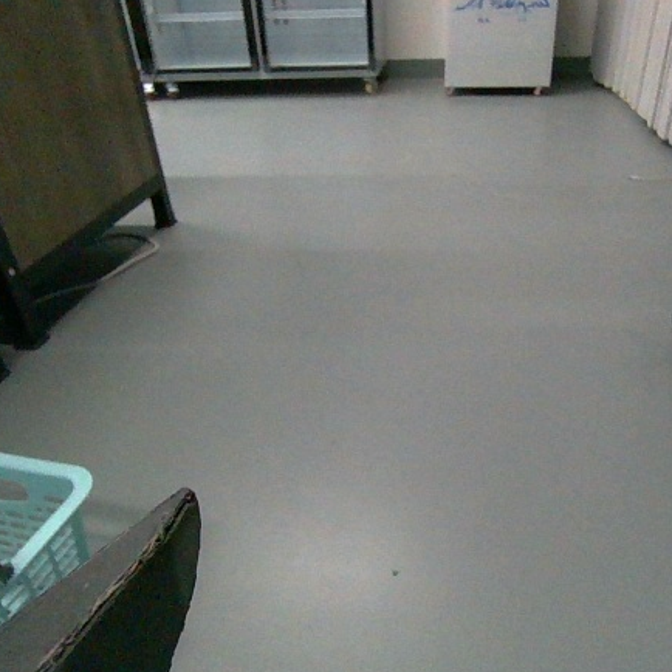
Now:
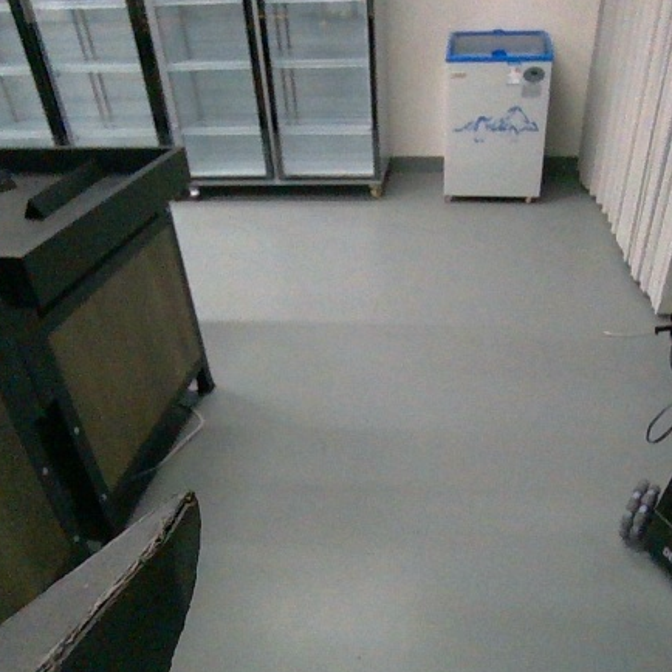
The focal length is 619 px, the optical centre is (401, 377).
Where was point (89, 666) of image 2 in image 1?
on the gripper
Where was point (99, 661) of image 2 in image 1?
on the gripper
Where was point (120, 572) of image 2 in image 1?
on the gripper
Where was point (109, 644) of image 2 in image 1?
on the gripper
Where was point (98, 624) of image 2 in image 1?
on the gripper
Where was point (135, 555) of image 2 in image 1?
on the gripper
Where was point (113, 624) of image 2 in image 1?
on the gripper
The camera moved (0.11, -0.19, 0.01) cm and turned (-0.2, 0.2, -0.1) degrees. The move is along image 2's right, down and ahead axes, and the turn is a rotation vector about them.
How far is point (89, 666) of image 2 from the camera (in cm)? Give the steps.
Match in image 1: it moves with the camera, so can't triangulate
Depth by eye ~ 7.1 cm
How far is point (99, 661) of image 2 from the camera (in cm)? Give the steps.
Match in image 1: it moves with the camera, so can't triangulate
Depth by eye ~ 7.3 cm
